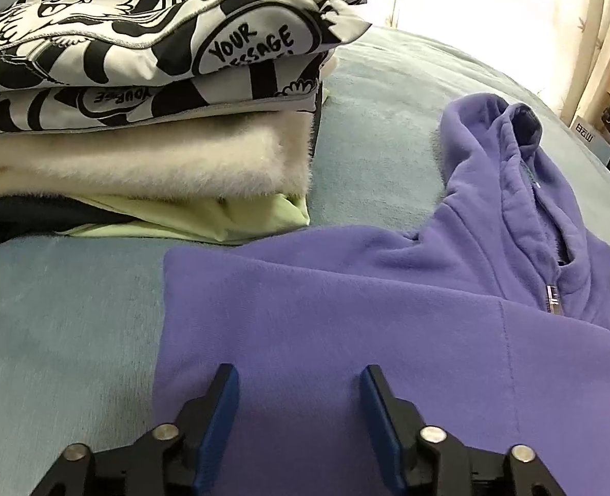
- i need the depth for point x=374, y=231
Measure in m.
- 0.178 metres
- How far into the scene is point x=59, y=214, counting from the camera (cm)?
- 16.4 centimetres
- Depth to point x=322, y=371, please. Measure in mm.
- 117 millimetres
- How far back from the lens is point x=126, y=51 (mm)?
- 104 millimetres
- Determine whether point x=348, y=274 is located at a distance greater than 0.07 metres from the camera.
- Yes
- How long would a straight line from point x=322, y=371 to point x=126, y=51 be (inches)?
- 6.4 inches
